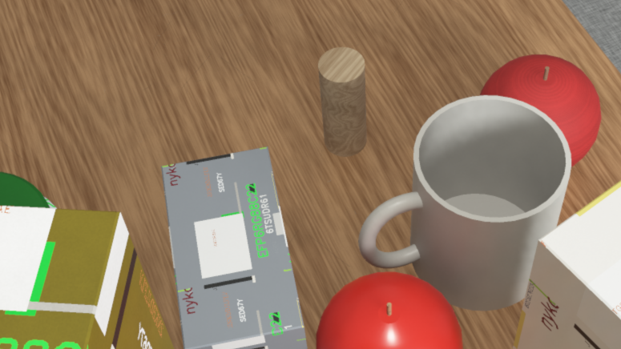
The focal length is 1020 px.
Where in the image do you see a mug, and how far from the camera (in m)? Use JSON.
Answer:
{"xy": [480, 178], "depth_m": 0.652}

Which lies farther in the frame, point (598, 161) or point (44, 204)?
point (598, 161)

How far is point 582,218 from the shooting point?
41.1 cm

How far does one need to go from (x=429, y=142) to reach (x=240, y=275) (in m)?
0.134

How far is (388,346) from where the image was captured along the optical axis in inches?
20.98

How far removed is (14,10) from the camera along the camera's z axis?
79.3 cm

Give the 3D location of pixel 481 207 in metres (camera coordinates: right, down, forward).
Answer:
(0.111, 0.022, 0.660)

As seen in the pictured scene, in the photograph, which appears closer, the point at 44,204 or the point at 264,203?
the point at 44,204

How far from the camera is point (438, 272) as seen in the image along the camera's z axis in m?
0.605

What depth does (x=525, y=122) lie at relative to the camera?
1.938 ft

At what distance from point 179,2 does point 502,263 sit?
350 millimetres

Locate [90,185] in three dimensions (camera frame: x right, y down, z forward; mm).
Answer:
(-149, 7, 694)

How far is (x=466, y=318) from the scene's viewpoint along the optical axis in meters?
0.620

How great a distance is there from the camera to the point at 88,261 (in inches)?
12.52

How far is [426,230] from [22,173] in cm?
29.2

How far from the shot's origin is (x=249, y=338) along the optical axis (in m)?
0.541

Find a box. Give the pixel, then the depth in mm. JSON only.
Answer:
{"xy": [233, 267], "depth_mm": 564}

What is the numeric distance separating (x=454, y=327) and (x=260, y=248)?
0.116 metres

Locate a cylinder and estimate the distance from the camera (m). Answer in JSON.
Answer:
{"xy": [343, 101], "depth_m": 0.645}
